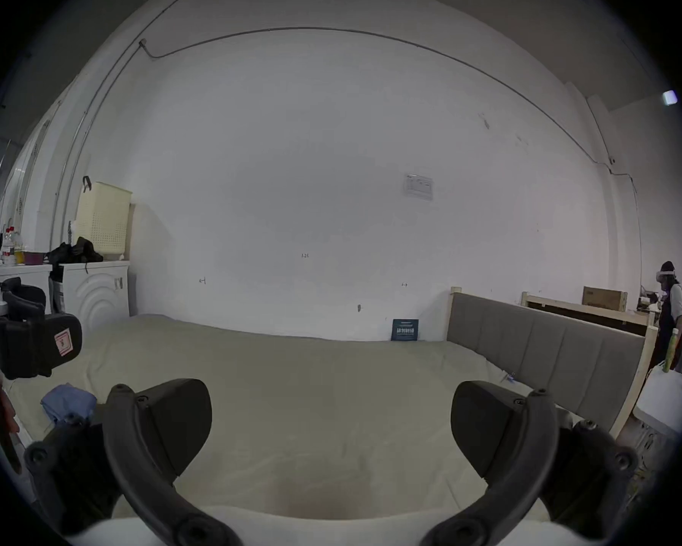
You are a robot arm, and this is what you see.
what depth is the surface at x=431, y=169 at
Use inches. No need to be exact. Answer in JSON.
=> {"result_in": 51}
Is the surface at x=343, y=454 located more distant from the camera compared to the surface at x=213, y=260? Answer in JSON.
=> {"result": false}
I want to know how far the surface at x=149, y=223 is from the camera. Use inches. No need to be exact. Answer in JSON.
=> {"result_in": 43}
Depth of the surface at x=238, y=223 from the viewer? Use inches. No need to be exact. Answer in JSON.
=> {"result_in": 46}
